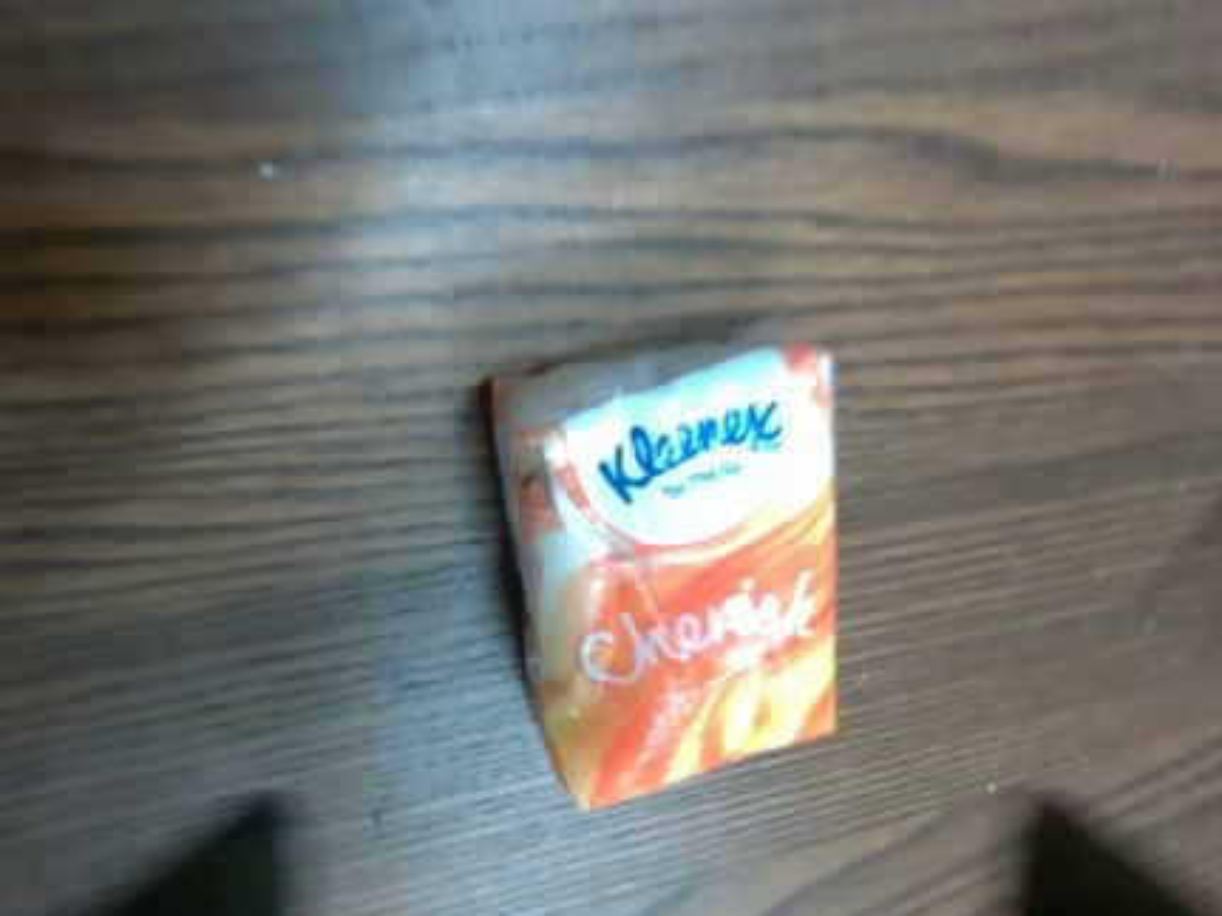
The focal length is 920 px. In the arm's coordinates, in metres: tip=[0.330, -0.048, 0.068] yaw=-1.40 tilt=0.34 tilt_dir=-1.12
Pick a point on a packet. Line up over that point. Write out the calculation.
Packet: at (670, 443)
Where the gripper would land: (520, 608)
Gap right in the image ≈ 0.021 m
Gap up in the image ≈ 0.027 m
Image right, in the arm's axes = (cos(yaw), sin(yaw)) = (cos(-1.40), sin(-1.40)) = (0.170, -0.985)
Image up, in the arm's axes = (-sin(yaw), cos(yaw)) = (0.985, 0.170)
Move = gap right * image right + gap up * image up = 0.021 * (0.170, -0.985) + 0.027 * (0.985, 0.170) = (0.030, -0.016) m
Goal = tip + move = (0.330, -0.048) + (0.030, -0.016) = (0.360, -0.064) m
Distance to move = sqrt(0.030^2 + (-0.016)^2) = 0.034 m
Already lined up (within 0.02 m)? 0.034 >= 0.02, so no
